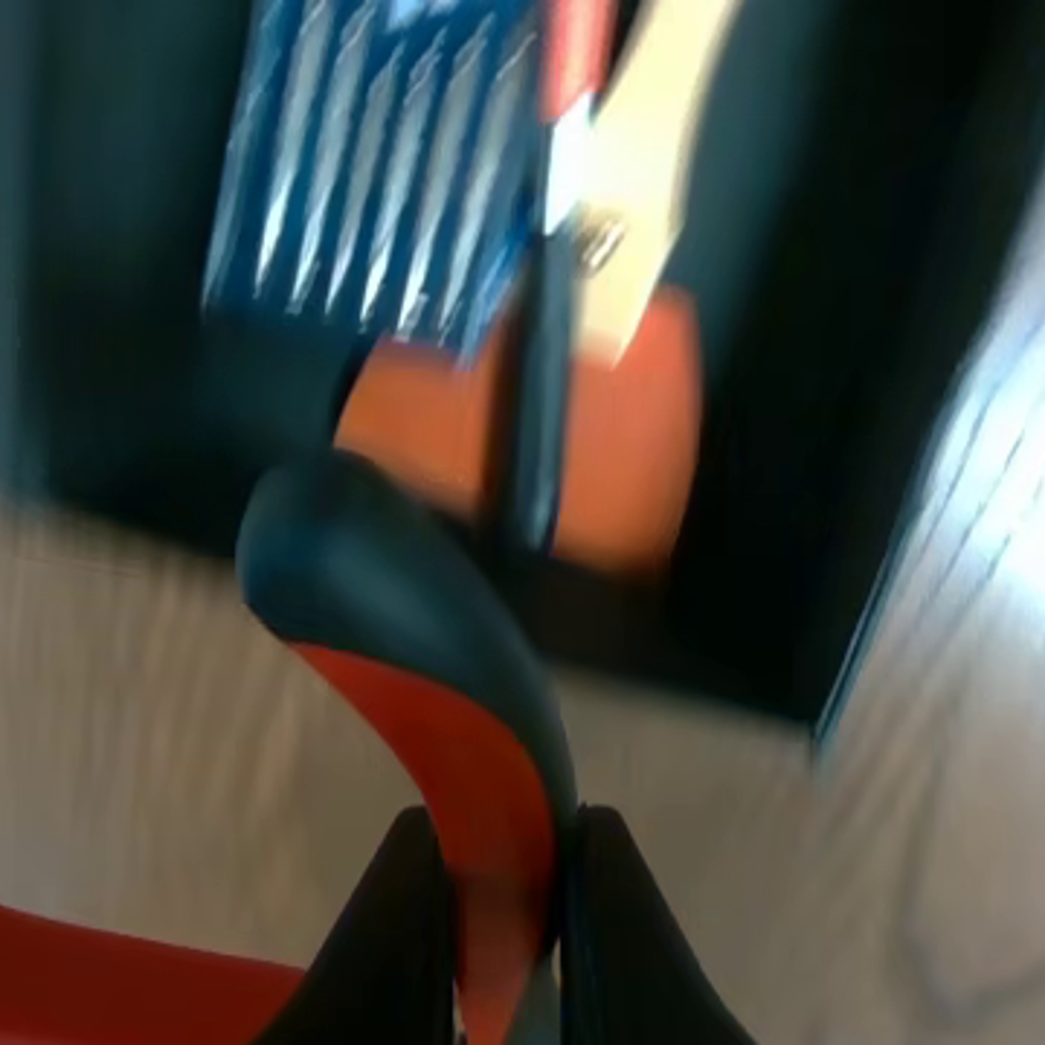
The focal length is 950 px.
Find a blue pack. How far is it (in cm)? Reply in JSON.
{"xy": [375, 204], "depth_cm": 23.7}
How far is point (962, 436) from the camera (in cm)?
24.5
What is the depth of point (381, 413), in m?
0.259
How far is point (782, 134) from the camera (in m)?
0.230
